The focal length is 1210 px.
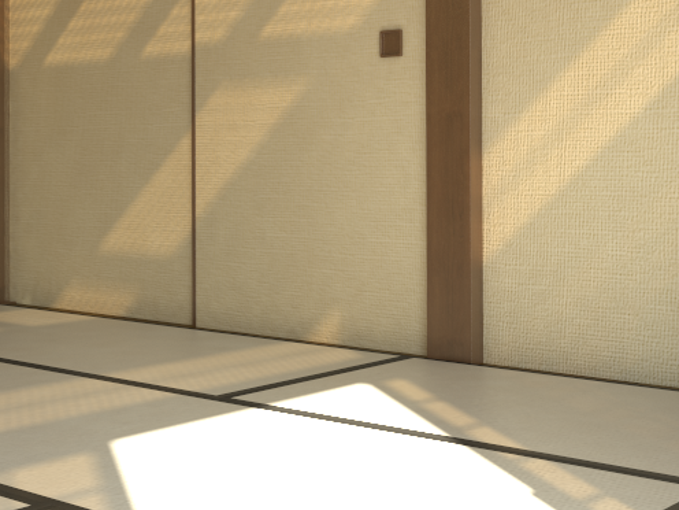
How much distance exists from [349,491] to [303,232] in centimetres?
226

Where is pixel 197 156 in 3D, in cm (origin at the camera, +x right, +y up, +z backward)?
(-61, 42, -520)

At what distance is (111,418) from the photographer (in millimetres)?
3386

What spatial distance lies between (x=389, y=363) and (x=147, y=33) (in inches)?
81.0

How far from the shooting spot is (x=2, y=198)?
6.08 m

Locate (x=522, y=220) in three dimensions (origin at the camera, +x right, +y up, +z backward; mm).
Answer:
(628, 122, -4189)

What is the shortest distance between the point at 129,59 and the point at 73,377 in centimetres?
196

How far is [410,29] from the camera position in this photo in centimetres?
444

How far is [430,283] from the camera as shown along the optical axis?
4.36m

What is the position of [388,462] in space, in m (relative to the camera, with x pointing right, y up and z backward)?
(0.11, -0.48, -2.90)

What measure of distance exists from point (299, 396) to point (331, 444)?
614 mm

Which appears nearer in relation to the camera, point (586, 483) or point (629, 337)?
point (586, 483)

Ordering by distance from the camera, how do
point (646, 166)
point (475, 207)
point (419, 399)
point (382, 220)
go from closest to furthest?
point (419, 399) < point (646, 166) < point (475, 207) < point (382, 220)

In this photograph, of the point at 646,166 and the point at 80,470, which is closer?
the point at 80,470

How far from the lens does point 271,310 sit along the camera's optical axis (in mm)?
4975

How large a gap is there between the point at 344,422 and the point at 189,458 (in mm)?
534

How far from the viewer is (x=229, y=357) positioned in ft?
14.5

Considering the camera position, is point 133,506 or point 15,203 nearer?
point 133,506

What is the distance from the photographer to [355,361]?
170 inches

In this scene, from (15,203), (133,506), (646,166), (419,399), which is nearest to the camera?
(133,506)

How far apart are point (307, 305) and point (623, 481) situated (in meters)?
2.26

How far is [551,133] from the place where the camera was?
4094 millimetres

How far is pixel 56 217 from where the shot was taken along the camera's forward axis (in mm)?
5878
